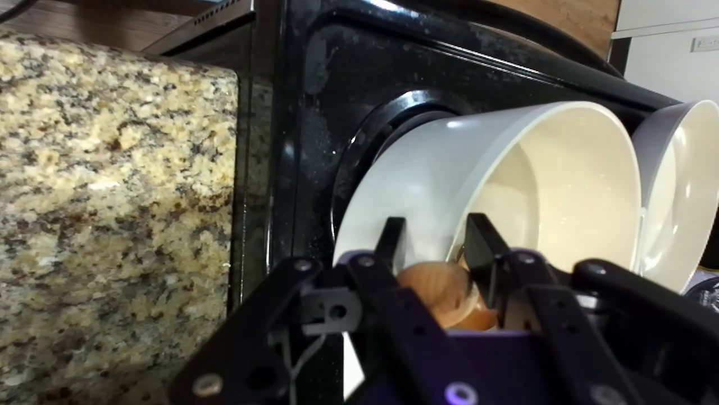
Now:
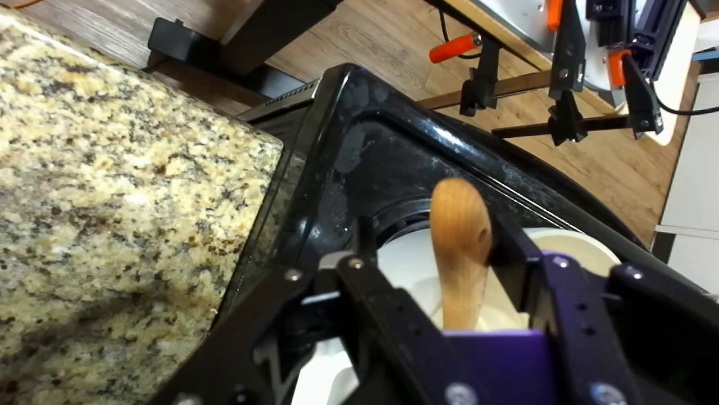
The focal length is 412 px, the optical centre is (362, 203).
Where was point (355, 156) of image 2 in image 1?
[322, 71]
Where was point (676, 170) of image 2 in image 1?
out of view
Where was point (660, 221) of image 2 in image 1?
[616, 27]
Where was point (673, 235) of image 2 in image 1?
[628, 39]
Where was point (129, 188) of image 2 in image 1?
[89, 175]
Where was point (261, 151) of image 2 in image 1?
[216, 90]
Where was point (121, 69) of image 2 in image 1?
[14, 40]
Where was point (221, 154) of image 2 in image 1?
[173, 108]
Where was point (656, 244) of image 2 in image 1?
[613, 51]
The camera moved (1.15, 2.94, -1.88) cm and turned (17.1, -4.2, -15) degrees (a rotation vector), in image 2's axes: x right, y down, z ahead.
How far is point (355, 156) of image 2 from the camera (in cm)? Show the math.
Match in image 1: (322, 71)
Lens distortion: small
Corrected for the turn = (322, 71) rotated by (-17.1, 4.2, 15) degrees = (372, 195)
Shift in y = 195 − 156 = 39 px
Pixels from centre = 195 − 203 = -8 px
Depth = (focal length × move down − pixels from centre × move ahead) / shift = (412 × 2.94 − (-8) × (-1.88)) / 39 = (1211.28 − 15.04) / 39 = 1196.24 / 39 = 30.7 cm
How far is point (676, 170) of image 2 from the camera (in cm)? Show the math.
Match in image 1: out of view, so can't triangulate
Depth by eye ≈ 228.6 cm
